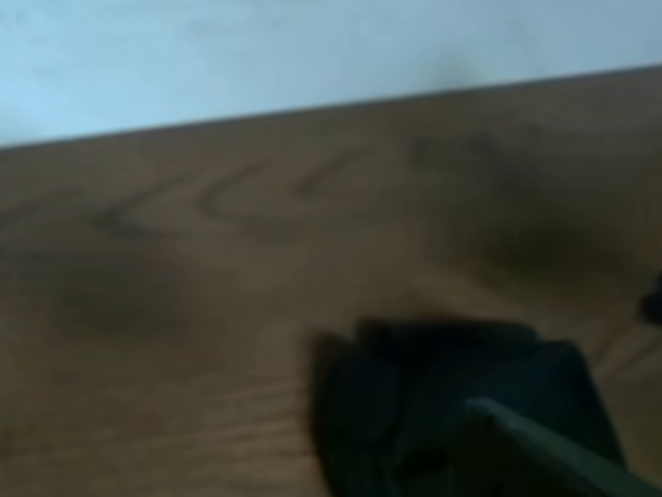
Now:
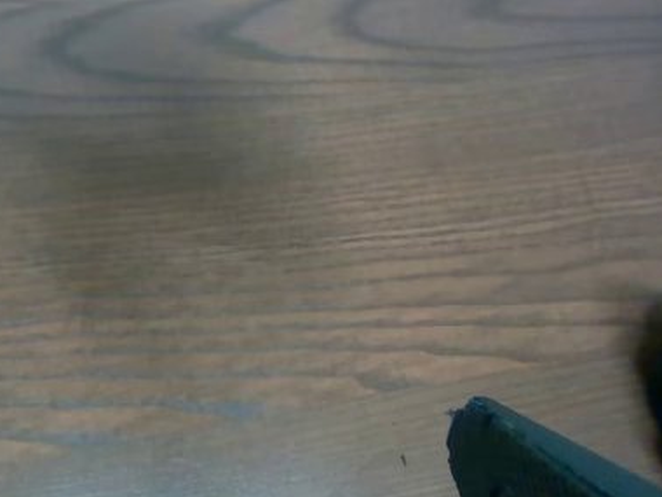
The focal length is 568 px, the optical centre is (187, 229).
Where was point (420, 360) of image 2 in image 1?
[278, 463]
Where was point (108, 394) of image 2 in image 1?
out of view
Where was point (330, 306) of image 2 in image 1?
[203, 426]
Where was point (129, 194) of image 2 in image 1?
[38, 349]
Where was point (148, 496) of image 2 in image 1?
out of view
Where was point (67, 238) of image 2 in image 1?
out of view
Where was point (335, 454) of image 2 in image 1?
out of view
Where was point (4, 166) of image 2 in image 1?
out of view
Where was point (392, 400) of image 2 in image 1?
out of view
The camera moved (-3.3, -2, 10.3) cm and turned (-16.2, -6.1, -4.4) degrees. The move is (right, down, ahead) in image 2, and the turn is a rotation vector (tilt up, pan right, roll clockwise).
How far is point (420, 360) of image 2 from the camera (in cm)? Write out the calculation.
Match in image 1: (278, 463)
Lens distortion: small
Corrected for the turn = (278, 463) rotated by (16.2, 6.1, 4.4) degrees = (321, 302)
Disparity in x = 321 - 420 = -99 px
Pixels from centre = 321 - 187 = 134 px
Depth = (focal length · move right - pixels from centre · move ahead) / disparity = (568 · (-3.3) - 134 · 10.3) / (-99) = (-1874.4 - 1380.2) / (-99) = -3254.6 / (-99) = 32.9 cm
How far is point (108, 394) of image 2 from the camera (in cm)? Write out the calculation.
Match in image 1: out of view, so can't triangulate
Depth ≈ 31.3 cm
